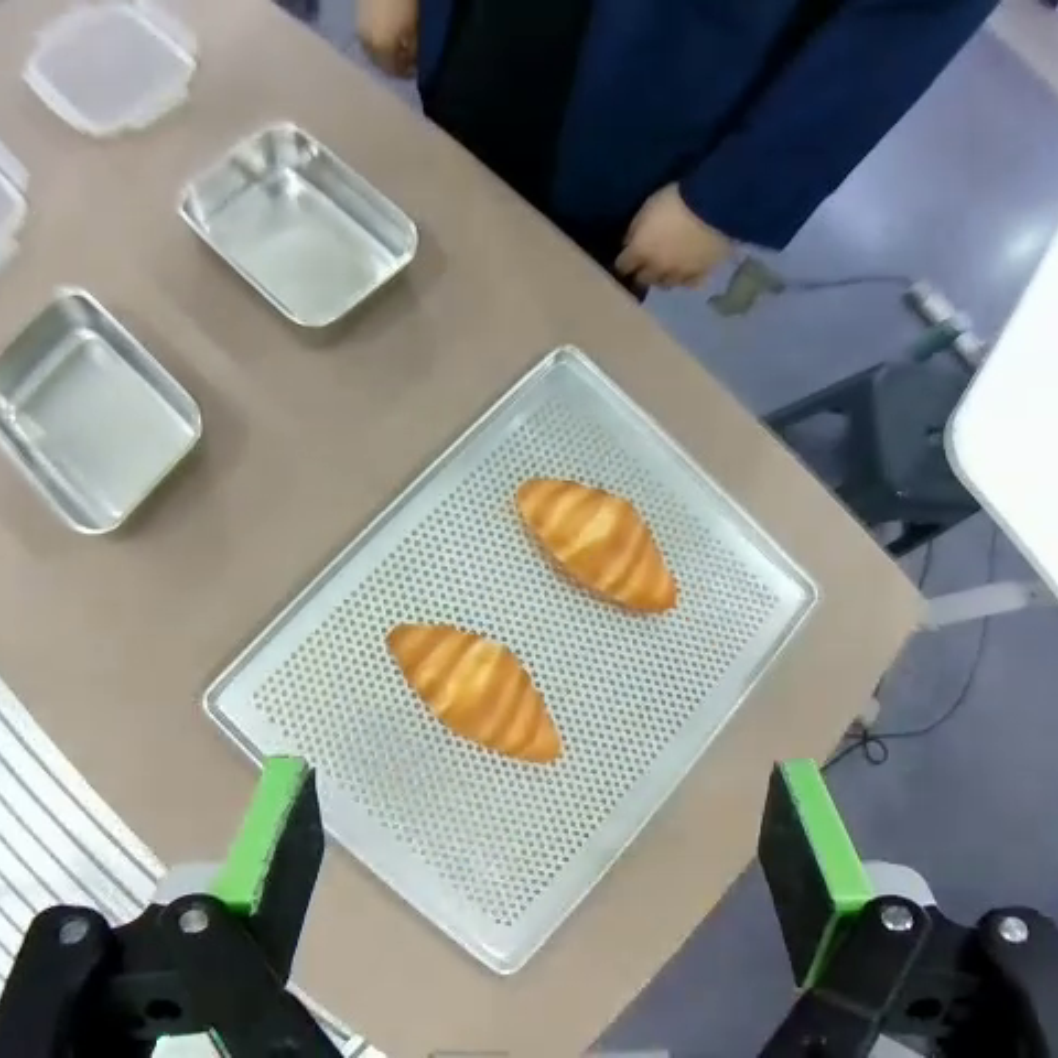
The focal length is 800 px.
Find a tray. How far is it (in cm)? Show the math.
Position in the image: (686, 660)
Edge pixels: (344, 847), (706, 477)
Size in pixels = √((706 - 344)² + (847 - 477)²) = 518 px
Physical size ≈ 41.0 cm
Depth = focal length × physical size / size in pixels = 800 × 41.0 / 518 = 63.3 cm
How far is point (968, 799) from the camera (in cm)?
162.5
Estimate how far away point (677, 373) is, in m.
0.675
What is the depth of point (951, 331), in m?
1.765
